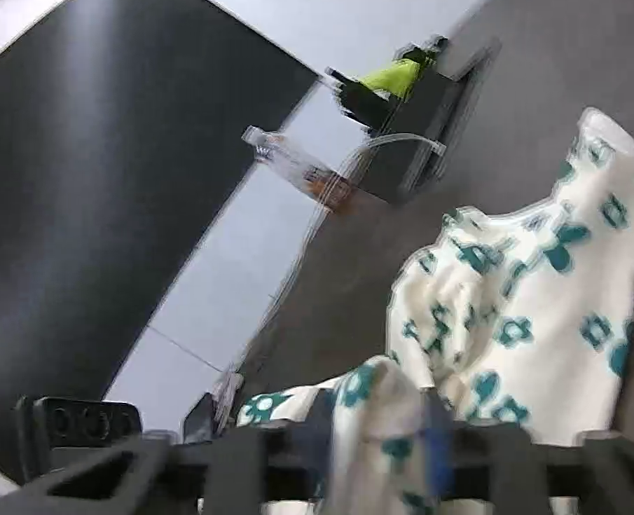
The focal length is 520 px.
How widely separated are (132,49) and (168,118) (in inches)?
16.40

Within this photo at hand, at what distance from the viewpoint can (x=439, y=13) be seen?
274.0 centimetres

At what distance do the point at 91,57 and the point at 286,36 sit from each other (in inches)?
46.24

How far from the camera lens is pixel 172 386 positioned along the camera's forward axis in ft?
6.617

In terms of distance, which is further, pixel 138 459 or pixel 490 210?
pixel 490 210

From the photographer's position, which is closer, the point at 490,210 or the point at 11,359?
the point at 490,210

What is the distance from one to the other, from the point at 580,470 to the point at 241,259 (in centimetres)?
223.2

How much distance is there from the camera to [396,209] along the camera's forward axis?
585 mm

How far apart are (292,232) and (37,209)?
114.1 centimetres

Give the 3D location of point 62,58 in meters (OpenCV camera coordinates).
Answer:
(-1.187, -0.906, 2.080)

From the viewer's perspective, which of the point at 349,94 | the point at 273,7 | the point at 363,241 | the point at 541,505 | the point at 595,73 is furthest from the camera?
the point at 273,7

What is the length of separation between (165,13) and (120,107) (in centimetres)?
58.8

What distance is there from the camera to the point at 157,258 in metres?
2.041

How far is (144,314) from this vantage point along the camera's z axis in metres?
1.958

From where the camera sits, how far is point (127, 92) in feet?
7.045

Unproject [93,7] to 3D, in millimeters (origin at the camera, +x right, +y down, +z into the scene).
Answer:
(-1125, -1217, 2195)

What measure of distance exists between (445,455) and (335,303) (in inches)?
18.58

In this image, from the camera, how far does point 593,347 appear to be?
0.598 ft

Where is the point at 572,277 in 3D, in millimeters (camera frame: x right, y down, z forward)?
(104, 8, 197)

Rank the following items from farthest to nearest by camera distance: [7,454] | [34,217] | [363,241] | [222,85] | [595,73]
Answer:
[222,85], [34,217], [7,454], [363,241], [595,73]

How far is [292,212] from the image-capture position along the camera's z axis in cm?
242.7

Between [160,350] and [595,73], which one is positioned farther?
[160,350]

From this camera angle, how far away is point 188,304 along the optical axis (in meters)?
2.134
